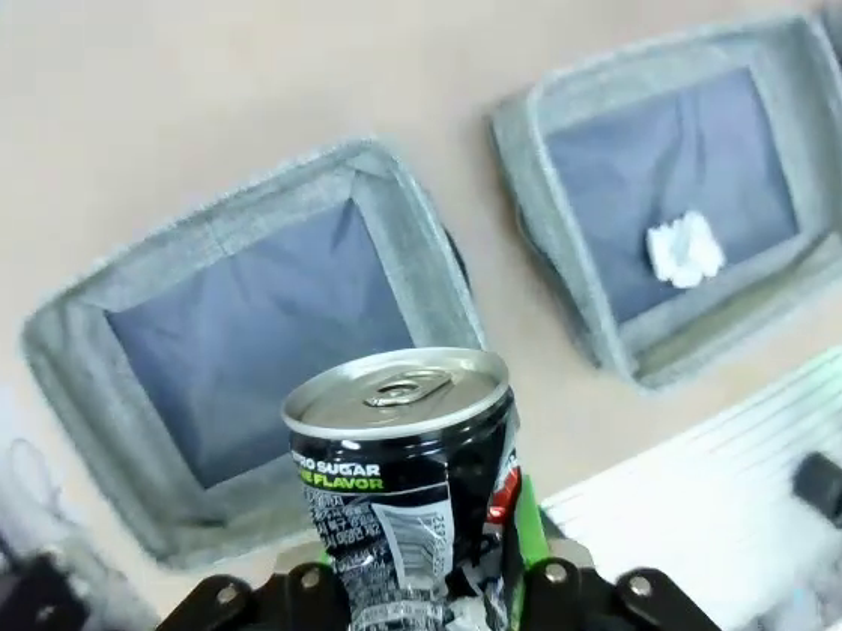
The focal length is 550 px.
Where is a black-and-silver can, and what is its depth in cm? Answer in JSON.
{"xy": [402, 434], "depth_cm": 10.5}
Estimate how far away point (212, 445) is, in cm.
41.4
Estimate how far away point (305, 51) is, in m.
0.34
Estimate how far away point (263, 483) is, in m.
0.42
